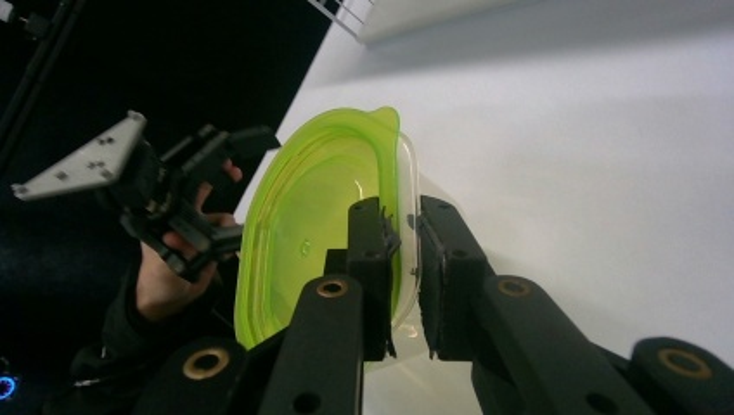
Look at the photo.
* **the spot at pixel (641, 21) depth value (centimeters):** 17
* **range to the spot at pixel (537, 85) (centimeters):** 21
* **nearer to lens (the spot at pixel (665, 191) / the spot at pixel (68, 279)):** spot at pixel (665, 191)
